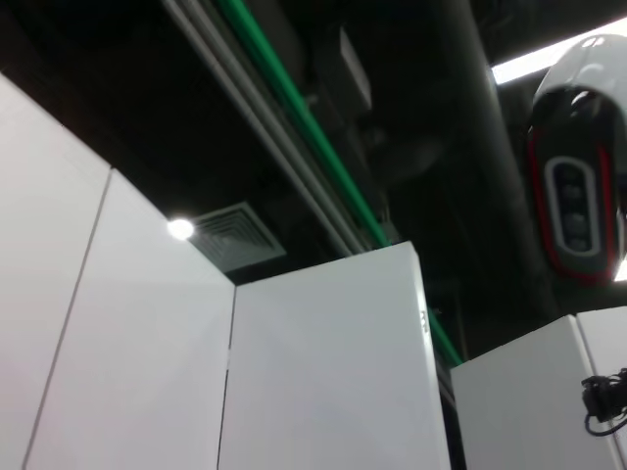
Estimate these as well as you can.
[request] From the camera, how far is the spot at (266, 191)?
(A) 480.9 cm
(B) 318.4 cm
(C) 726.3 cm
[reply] B
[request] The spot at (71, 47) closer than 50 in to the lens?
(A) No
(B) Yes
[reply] A
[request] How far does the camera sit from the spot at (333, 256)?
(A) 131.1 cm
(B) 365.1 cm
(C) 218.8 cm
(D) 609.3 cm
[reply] B
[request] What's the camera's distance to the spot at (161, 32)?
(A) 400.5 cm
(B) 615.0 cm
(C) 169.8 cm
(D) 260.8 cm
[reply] D
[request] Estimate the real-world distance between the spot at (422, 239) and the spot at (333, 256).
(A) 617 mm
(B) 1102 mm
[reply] B
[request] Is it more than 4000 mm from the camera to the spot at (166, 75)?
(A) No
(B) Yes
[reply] A
